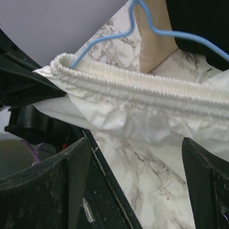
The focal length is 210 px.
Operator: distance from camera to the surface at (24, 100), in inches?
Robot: 11.4 inches.
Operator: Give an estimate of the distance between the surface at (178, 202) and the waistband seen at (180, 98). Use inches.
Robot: 9.1 inches.
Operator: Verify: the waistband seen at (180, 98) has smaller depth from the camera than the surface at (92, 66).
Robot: Yes.
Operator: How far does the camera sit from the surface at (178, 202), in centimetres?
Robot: 35.0 centimetres.
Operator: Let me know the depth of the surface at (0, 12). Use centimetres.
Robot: 59.2 centimetres.
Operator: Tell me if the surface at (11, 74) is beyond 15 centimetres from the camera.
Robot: Yes.
